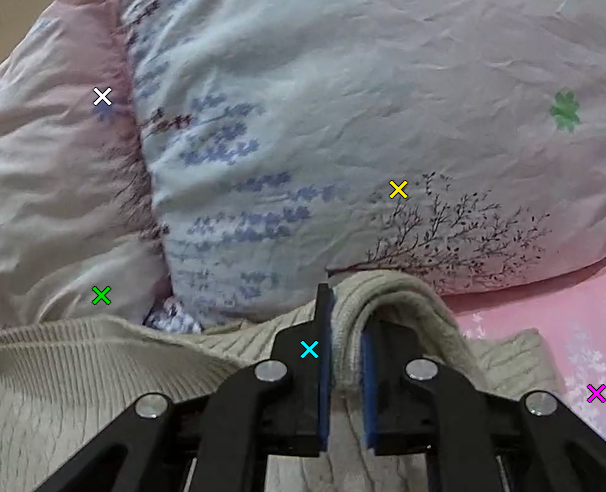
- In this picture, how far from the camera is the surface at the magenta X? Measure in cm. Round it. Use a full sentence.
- From where the picture was taken, the surface at the magenta X is about 16 cm away.
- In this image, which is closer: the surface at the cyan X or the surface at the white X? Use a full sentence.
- Of the surface at the cyan X and the surface at the white X, the one in front from the camera's view is the surface at the cyan X.
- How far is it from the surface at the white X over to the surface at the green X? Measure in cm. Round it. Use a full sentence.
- The straight-line distance between the surface at the white X and the surface at the green X is 17 cm.
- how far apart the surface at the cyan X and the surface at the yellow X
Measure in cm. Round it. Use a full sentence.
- The distance from the surface at the cyan X to the surface at the yellow X is 14 cm.
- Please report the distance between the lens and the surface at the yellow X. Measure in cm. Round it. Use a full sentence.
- The distance from the camera to the surface at the yellow X is 21 cm.
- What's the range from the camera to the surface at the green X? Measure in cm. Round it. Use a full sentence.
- Judging by eye, the surface at the green X is 31 cm from the camera.
